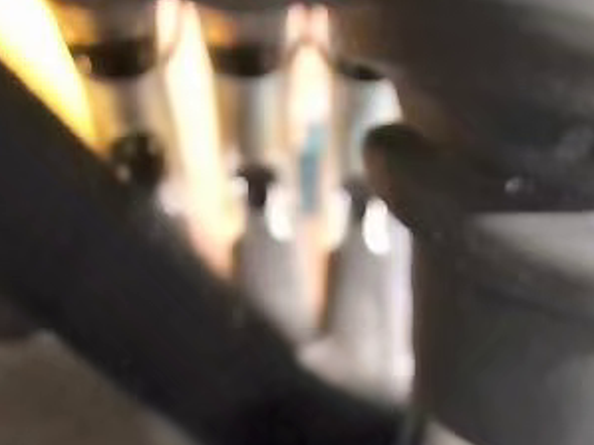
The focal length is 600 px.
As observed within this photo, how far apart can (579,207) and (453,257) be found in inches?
0.52

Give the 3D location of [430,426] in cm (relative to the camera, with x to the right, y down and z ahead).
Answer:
(1.8, 2.7, 7.6)

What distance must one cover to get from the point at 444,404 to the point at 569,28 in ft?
0.142

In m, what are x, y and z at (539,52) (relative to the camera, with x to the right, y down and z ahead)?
(0.021, -0.014, 0.056)

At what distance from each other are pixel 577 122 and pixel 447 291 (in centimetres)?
2.2

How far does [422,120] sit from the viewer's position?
0.068m

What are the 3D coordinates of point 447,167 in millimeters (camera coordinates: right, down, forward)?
(16, -6, 66)

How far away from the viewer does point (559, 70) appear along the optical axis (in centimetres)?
5.5

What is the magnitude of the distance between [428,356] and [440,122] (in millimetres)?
28

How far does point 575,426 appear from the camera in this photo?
0.063 metres

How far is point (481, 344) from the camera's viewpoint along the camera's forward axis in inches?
2.65

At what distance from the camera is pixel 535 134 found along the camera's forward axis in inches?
2.31

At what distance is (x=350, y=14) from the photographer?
7.2 centimetres

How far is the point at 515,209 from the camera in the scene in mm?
62

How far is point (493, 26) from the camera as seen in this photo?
0.057m

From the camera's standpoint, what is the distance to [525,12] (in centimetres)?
5.6
